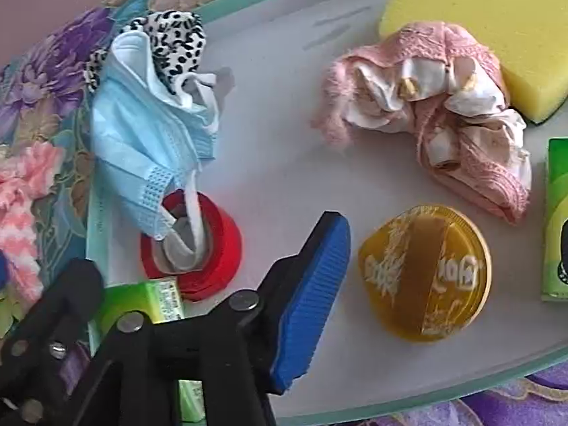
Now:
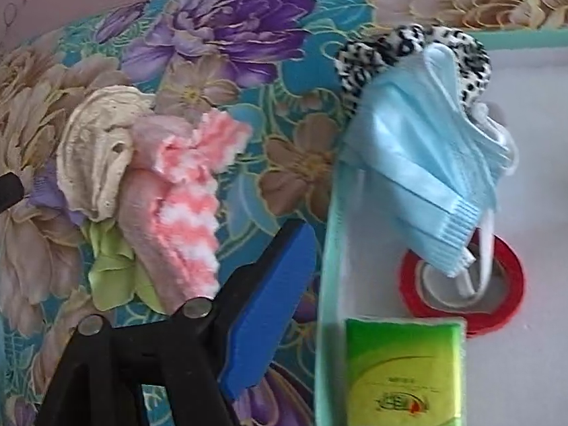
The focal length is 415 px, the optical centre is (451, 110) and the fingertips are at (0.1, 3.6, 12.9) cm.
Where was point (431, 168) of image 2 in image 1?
[134, 143]
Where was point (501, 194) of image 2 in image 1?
[221, 153]
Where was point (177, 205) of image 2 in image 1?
[6, 226]
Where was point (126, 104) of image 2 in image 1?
out of view
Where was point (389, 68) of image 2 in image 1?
[105, 65]
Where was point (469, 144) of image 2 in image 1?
[168, 114]
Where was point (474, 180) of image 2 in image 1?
[181, 146]
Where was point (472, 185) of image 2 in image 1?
[180, 151]
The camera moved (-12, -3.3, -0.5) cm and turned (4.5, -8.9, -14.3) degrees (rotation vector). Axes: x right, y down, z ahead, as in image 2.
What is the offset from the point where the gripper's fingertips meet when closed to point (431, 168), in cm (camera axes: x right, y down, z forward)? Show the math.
Match in image 1: (134, 143)
Lens distortion: too large to triangulate
Depth ≈ 18.6 cm
Right of the camera = (x - centre x) · depth / focal length = (431 - 451) · 18.6 / 415 = -0.9 cm
Down from the camera = (y - centre y) · depth / focal length = (168 - 110) · 18.6 / 415 = 2.6 cm
From the fingertips = (right, down, depth) - fingertips = (-0.9, 2.6, 18.6) - (0.1, 3.6, 12.9) = (-1.0, -1.0, 5.7) cm
Is that point where the fingertips would close? no
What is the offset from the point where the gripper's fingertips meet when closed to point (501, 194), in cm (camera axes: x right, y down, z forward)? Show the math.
Match in image 1: (221, 153)
Lens distortion: too large to triangulate
Depth ≈ 21.7 cm
Right of the camera = (x - centre x) · depth / focal length = (501 - 451) · 21.7 / 415 = 2.6 cm
Down from the camera = (y - centre y) · depth / focal length = (194 - 110) · 21.7 / 415 = 4.4 cm
From the fingertips = (right, down, depth) - fingertips = (2.6, 4.4, 21.7) - (0.1, 3.6, 12.9) = (2.5, 0.8, 8.8) cm
Is that point where the fingertips would close? no
